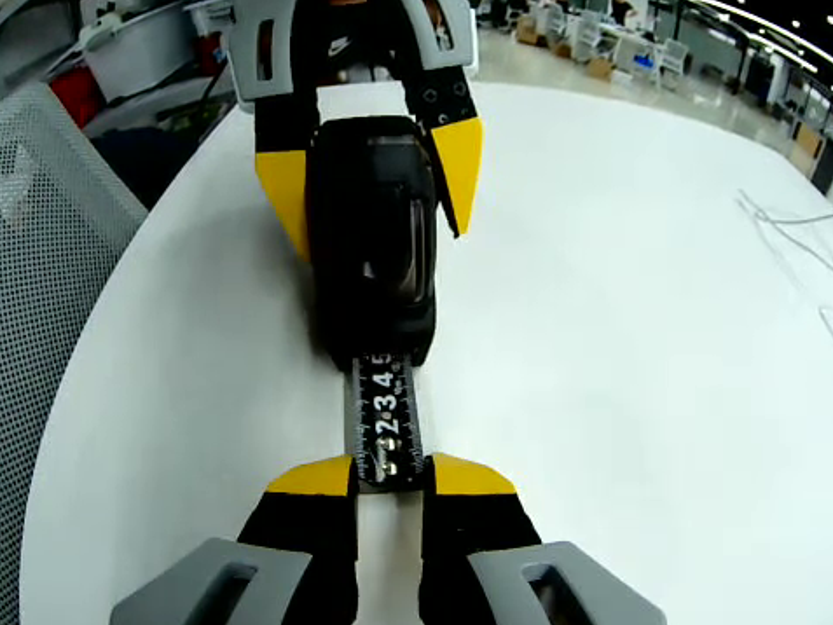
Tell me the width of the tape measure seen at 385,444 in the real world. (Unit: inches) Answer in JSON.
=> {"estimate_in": 0.9}
